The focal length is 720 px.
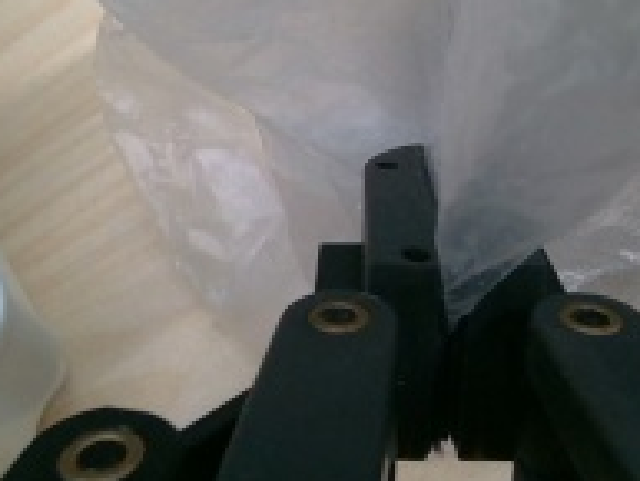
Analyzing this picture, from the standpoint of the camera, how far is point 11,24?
0.745 ft

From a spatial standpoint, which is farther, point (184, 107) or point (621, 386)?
point (184, 107)

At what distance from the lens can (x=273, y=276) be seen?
0.587 feet

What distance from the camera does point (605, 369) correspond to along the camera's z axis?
0.219 feet

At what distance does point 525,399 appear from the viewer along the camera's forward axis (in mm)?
82

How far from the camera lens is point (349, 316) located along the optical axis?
0.079m

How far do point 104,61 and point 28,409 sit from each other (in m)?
0.101

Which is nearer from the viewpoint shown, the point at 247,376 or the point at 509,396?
the point at 509,396

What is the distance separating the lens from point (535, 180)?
0.106 m

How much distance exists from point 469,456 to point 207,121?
13.2 centimetres

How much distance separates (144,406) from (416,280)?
0.360 ft

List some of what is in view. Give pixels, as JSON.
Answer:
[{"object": "bag", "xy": [601, 28]}]

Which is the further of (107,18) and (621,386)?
(107,18)

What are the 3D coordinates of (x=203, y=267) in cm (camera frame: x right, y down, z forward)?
(-2.9, 0.7, 18.5)

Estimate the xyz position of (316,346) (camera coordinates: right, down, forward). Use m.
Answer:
(0.000, 0.010, 0.072)

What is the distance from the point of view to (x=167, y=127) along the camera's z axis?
19.7 centimetres

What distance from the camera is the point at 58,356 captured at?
169 millimetres

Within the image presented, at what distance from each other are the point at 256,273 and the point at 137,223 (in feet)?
0.124
